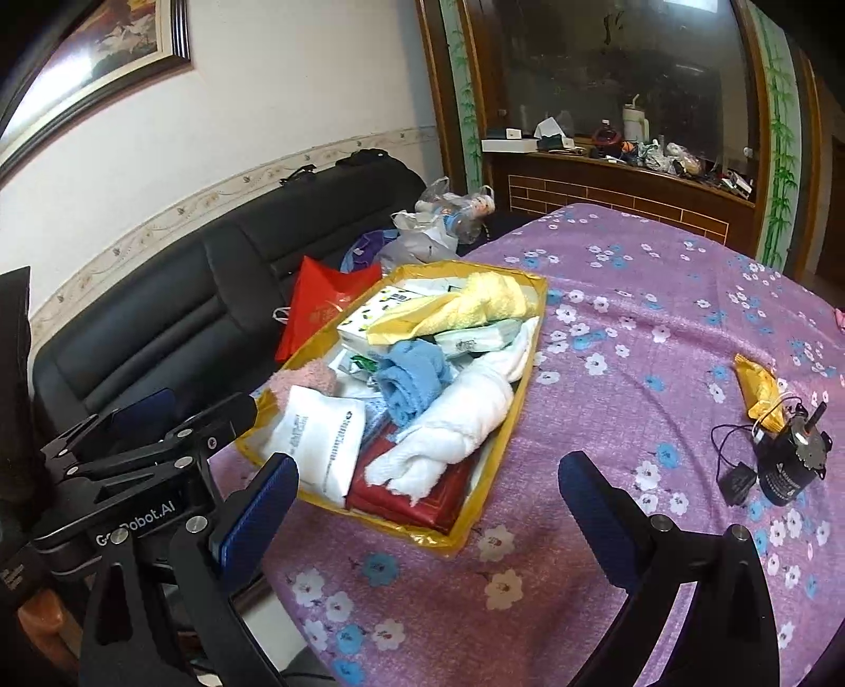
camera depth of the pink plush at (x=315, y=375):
25.5cm
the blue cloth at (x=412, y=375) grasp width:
3.9cm
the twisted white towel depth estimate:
18.0cm
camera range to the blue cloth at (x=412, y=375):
18.8cm
